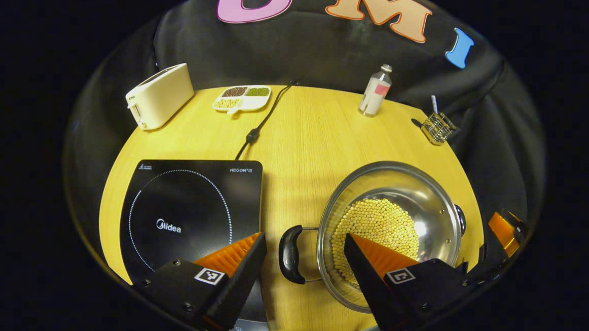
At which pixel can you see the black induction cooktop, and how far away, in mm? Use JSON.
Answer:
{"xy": [188, 212], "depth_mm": 181}

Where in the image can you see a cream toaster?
[157, 95]

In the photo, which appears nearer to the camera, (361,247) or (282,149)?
(361,247)

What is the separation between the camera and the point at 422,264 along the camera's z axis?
0.059 meters

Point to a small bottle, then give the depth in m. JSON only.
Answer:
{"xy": [375, 90], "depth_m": 0.348}

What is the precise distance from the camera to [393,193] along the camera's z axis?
25.1 cm

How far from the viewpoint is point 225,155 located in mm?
307

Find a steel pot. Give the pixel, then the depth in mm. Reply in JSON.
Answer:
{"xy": [429, 194], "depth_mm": 211}

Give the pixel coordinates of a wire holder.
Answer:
(438, 127)

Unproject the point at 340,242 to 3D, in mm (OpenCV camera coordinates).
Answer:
(67, 130, 210)

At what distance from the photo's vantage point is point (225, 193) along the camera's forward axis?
205 mm

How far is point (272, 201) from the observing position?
0.841 ft

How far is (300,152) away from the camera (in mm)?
323

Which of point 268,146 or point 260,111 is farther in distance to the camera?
point 260,111

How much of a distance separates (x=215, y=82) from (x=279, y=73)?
0.800 ft

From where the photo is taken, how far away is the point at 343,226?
0.227 meters

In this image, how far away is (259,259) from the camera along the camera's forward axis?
0.122 m

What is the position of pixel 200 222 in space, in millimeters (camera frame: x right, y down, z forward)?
(-124, 83, 176)

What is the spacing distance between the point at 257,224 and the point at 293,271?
7.9cm

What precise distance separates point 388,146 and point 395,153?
2.9 cm

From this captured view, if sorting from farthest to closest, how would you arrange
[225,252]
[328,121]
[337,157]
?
[328,121] > [337,157] > [225,252]

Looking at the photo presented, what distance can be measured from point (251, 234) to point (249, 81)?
55.1 centimetres
